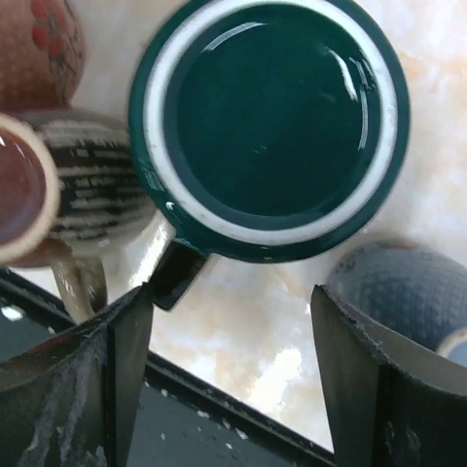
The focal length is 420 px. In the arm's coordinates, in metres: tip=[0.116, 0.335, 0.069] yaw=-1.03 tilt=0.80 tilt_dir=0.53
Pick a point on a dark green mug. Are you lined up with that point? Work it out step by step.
Dark green mug: pixel (269, 102)
Where the gripper would land if it went straight down: (233, 270)
Offset right in the image: about 0.010 m
Offset up in the image: about 0.059 m
Image right, in the arm's axes = (cos(yaw), sin(yaw)) = (cos(-1.03), sin(-1.03)) = (0.515, -0.857)
Image up, in the arm's axes = (-sin(yaw), cos(yaw)) = (0.857, 0.515)
Move = offset right * image right + offset up * image up = 0.010 * (0.515, -0.857) + 0.059 * (0.857, 0.515) = (0.056, 0.022) m
Goal = tip + move = (0.116, 0.335) + (0.056, 0.022) = (0.172, 0.357) m
Length of the move = sqrt(0.056^2 + 0.022^2) = 0.060 m
Lined up (within 0.02 m)? 0.060 >= 0.02, so no
